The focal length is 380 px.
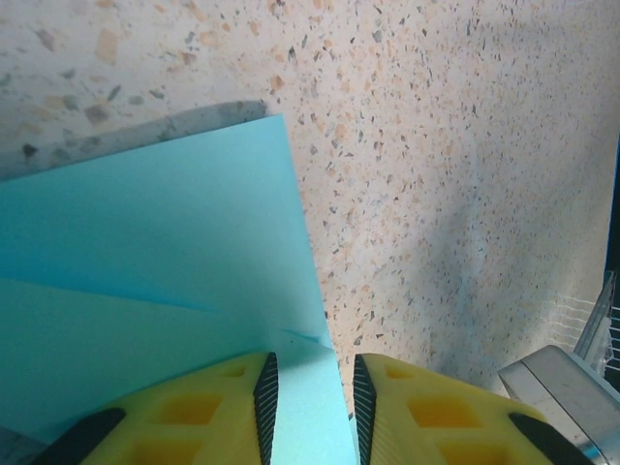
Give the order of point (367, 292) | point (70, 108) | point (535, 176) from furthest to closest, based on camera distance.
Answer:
point (535, 176)
point (367, 292)
point (70, 108)

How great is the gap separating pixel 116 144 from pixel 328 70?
59mm

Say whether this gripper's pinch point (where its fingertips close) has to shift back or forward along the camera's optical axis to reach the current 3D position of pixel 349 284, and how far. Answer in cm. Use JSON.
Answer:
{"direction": "forward", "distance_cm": 2.5}

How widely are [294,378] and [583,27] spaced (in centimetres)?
32.2

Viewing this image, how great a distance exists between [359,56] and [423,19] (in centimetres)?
3.9

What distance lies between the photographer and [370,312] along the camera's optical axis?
0.128 m

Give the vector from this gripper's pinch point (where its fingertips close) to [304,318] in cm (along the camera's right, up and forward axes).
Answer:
(-0.3, 1.1, 1.0)

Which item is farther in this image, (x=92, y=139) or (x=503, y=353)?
(x=503, y=353)

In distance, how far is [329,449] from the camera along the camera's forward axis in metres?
0.118

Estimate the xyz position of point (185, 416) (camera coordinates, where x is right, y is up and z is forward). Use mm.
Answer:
(-23, -34, 68)

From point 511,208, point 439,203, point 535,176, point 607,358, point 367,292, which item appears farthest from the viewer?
point 607,358

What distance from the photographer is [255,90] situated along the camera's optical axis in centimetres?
8.5

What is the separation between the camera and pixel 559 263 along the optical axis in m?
0.313

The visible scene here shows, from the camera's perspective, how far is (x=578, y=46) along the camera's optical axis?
26.8 cm

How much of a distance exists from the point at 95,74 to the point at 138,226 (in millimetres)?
26

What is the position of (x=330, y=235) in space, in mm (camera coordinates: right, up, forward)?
(6, -1, 109)

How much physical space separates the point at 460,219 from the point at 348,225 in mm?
78

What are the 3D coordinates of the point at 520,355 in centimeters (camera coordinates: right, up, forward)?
(15.1, -8.8, 26.7)

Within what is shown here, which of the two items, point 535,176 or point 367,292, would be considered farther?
point 535,176

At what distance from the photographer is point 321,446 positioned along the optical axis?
0.377ft

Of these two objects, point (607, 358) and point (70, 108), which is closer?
point (70, 108)

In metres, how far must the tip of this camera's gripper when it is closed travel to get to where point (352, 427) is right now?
0.050

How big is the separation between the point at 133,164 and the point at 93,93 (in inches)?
0.51

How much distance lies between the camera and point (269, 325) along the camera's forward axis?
94 millimetres

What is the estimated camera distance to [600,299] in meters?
0.497

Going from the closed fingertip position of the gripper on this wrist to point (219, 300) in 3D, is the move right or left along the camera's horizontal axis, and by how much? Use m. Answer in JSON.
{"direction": "left", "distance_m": 0.021}

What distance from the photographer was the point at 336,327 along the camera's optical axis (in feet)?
0.381
